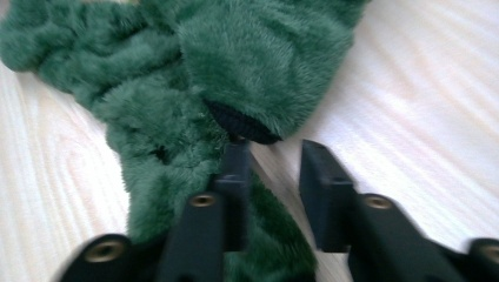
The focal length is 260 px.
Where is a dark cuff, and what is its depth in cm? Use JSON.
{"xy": [241, 126], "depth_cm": 9.8}
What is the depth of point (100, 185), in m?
0.134
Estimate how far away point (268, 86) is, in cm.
9.6
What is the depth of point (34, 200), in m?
0.136
